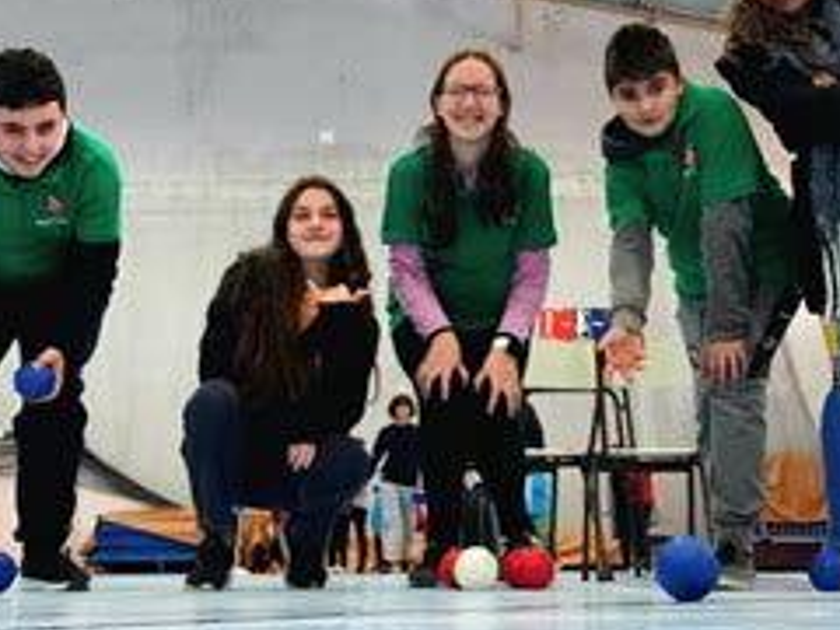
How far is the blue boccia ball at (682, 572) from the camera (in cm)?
192.6
